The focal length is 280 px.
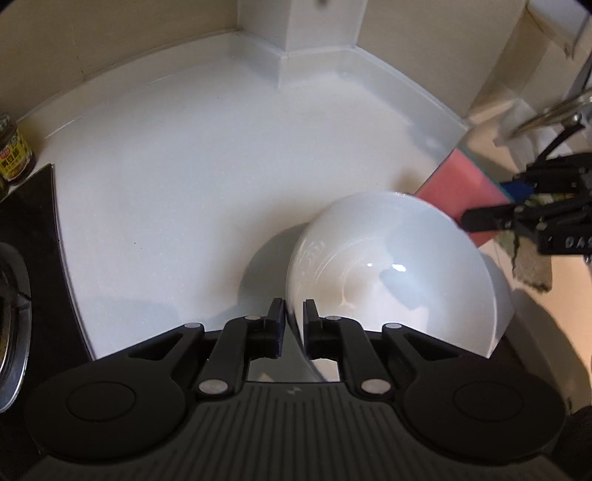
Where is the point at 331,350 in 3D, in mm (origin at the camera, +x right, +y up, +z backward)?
(13, -41, -98)

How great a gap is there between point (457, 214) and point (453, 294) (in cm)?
5.9

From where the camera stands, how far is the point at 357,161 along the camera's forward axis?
1.011 feet

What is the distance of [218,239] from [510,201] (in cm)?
23.9

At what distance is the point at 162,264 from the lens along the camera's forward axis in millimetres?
220

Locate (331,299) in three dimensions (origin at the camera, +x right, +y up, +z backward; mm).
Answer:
(25, -41, -195)

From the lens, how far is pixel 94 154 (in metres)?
0.270

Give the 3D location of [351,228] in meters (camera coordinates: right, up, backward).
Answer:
(0.039, 0.010, -0.192)

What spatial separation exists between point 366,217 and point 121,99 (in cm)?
40.6

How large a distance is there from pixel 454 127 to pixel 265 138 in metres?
0.257

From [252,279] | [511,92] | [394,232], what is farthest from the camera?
[511,92]

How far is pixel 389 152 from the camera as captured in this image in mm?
327

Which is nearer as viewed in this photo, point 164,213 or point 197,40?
point 164,213

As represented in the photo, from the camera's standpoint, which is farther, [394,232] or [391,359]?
[394,232]

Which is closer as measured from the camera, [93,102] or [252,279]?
[252,279]

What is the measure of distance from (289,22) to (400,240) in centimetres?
31.9

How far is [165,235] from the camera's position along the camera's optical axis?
9.19 inches

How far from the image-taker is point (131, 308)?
19.7cm

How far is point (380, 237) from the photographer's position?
202 millimetres

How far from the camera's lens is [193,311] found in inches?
8.09

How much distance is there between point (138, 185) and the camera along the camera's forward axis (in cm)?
25.6

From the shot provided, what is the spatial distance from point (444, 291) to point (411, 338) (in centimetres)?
12.4

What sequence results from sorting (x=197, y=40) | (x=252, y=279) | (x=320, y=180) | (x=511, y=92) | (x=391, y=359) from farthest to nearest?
(x=511, y=92), (x=197, y=40), (x=320, y=180), (x=252, y=279), (x=391, y=359)
